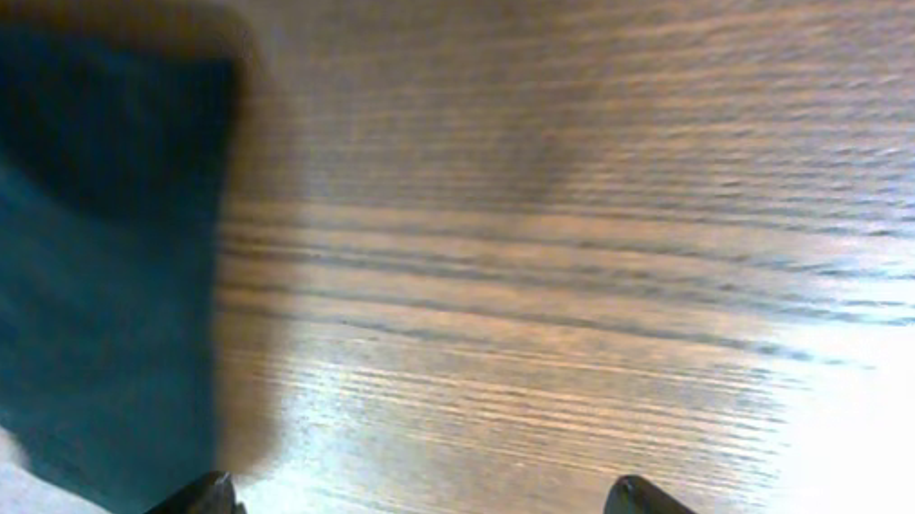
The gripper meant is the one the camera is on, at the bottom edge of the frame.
<question>Which way is the dark blue garment seen at (38, 137) from the fingertips, left or right, and how far in centimeters?</question>
<answer>About 12.1 centimetres to the left.</answer>
<question>Does the robot need to move its hand up or down, as its camera sees things, to point at the dark blue garment seen at (38, 137)?</question>
<answer>The gripper should go up.</answer>
<question>What forward advance puts the fingertips level with the dark blue garment seen at (38, 137) in centimeters?</question>
<answer>Looks like 11.3 centimetres.</answer>
